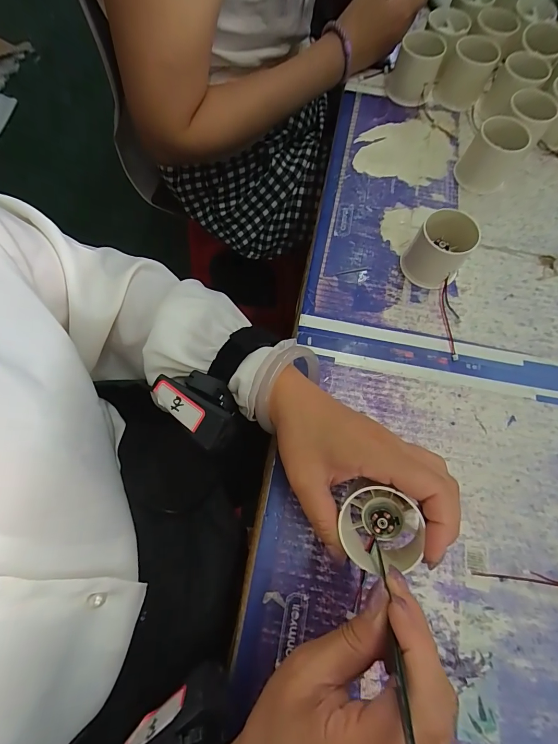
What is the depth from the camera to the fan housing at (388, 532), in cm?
22.0
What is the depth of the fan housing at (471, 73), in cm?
40.1
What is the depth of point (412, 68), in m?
0.381
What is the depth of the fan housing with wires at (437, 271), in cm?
31.2
